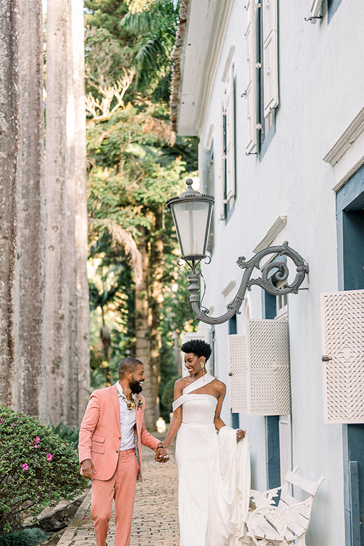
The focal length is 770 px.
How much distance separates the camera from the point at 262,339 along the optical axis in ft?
23.2

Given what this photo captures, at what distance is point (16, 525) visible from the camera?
8789 millimetres

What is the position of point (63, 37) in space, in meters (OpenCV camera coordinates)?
(-2.53, -5.02, 16.49)

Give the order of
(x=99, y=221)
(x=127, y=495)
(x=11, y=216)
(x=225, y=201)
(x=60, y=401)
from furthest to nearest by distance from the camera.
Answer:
1. (x=99, y=221)
2. (x=60, y=401)
3. (x=225, y=201)
4. (x=11, y=216)
5. (x=127, y=495)

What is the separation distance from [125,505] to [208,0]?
30.2ft

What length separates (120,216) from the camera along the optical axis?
24.7m

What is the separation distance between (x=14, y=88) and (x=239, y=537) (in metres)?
6.14

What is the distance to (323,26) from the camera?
220 inches

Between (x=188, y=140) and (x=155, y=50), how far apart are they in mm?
3077

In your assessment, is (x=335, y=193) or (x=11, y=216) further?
(x=11, y=216)

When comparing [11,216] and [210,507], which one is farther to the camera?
[11,216]

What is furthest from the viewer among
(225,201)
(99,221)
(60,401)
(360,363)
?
(99,221)

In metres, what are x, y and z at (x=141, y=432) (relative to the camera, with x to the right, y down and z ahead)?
(-0.34, 1.34, 6.50)

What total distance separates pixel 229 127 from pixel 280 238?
14.2 feet

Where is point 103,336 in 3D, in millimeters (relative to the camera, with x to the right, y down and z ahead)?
(-3551, 2886, 35165)

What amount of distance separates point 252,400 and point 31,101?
7336 millimetres

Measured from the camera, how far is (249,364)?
6805 mm

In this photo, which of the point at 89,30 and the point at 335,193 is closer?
the point at 335,193

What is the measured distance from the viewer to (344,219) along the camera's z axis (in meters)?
5.12

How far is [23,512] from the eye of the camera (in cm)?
835

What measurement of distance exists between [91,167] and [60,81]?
983 cm

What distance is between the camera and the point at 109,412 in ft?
20.5

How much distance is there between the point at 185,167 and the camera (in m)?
27.1
